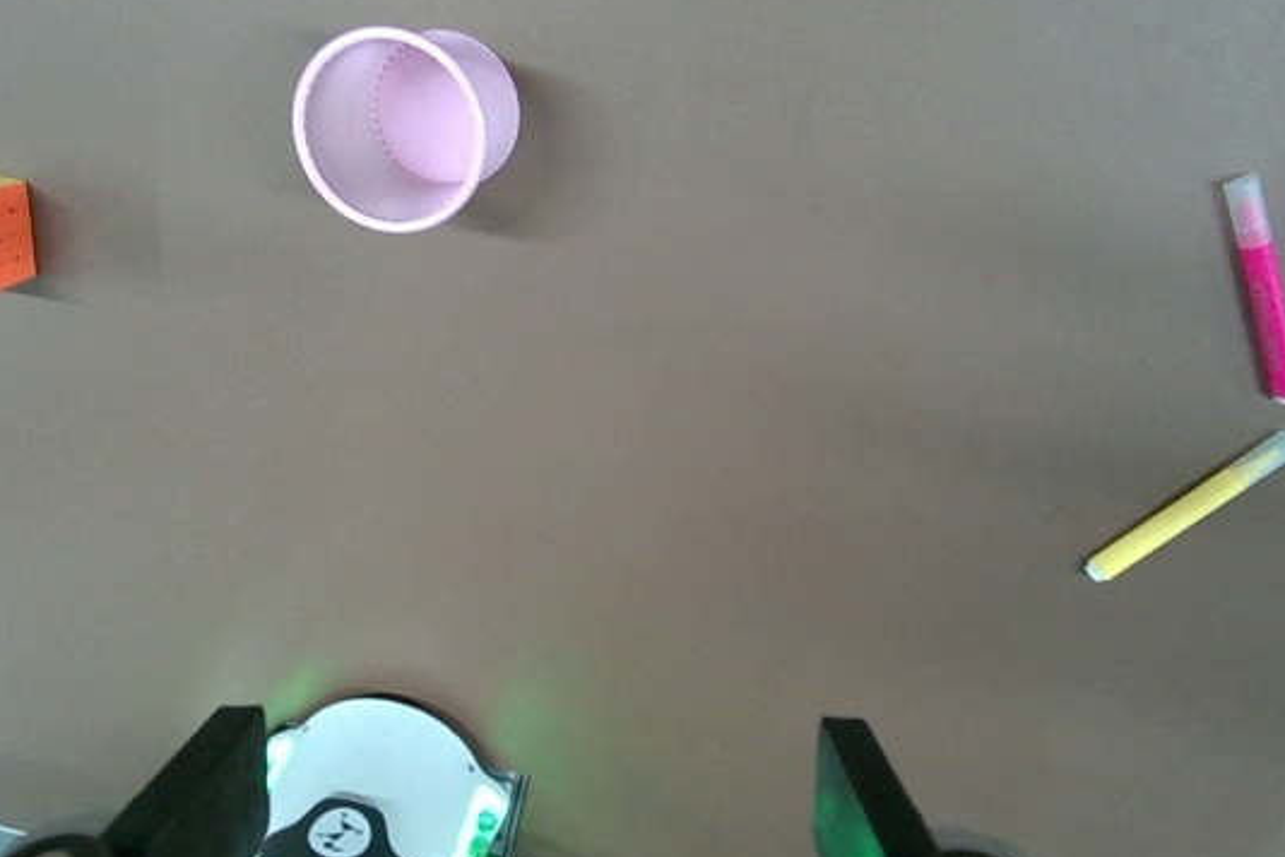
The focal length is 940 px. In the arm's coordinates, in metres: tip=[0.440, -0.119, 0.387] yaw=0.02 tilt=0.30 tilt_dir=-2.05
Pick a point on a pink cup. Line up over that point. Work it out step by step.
Pink cup: at (405, 114)
Spot straight below the gripper: (680, 292)
Error right in the image ~ -0.148 m
Error up in the image ~ 0.100 m
Image right, in the arm's axes = (cos(yaw), sin(yaw)) = (cos(0.02), sin(0.02)) = (1.000, 0.020)
Image up, in the arm's axes = (-sin(yaw), cos(yaw)) = (-0.020, 1.000)
Move = error right * image right + error up * image up = -0.148 * (1.000, 0.020) + 0.100 * (-0.020, 1.000) = (-0.150, 0.097) m
Target = tip + move = (0.440, -0.119) + (-0.150, 0.097) = (0.290, -0.022) m
Distance to move = sqrt((-0.150)**2 + 0.097**2) = 0.179 m
Lined up before moving (within 0.02 m)? 0.179 >= 0.02, so no
